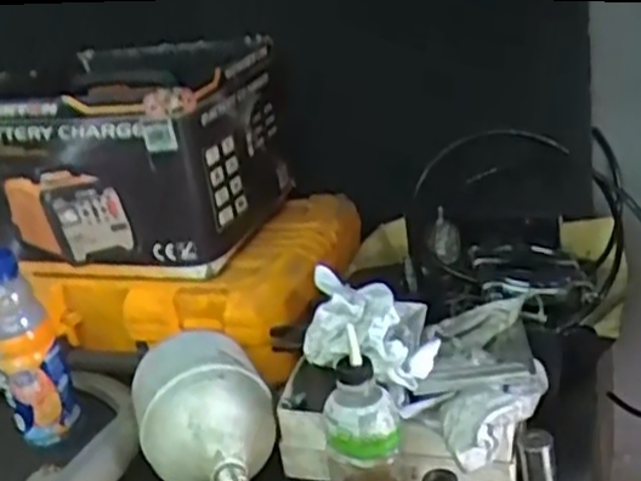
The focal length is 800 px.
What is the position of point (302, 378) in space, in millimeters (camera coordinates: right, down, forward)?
(-16, 127, 736)

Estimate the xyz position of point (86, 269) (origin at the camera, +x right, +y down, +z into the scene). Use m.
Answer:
(-0.255, 0.031, 0.877)

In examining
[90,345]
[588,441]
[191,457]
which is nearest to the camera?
[191,457]

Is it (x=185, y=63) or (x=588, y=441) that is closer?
(x=588, y=441)

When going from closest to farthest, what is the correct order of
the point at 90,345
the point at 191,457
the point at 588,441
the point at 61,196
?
the point at 191,457, the point at 588,441, the point at 61,196, the point at 90,345

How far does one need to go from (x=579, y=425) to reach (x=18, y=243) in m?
0.621

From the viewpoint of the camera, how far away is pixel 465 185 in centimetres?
90.5

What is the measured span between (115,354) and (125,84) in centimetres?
29.5

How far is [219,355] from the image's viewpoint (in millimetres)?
719

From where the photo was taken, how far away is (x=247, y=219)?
0.878m

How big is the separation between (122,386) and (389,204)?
1.212 feet

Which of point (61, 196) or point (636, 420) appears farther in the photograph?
point (636, 420)

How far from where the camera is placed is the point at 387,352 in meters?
0.670

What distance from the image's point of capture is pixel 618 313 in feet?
2.797

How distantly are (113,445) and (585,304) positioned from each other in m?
0.494

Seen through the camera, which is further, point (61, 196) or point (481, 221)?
point (481, 221)

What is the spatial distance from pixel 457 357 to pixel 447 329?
0.156ft

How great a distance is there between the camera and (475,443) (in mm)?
628

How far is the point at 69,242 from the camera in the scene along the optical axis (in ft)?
2.849

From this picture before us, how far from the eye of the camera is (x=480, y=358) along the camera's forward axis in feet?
2.292

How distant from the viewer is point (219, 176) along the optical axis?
0.822 meters

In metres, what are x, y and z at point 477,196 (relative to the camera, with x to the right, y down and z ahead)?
(0.183, -0.052, 0.925)

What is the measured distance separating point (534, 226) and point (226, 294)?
0.415 meters
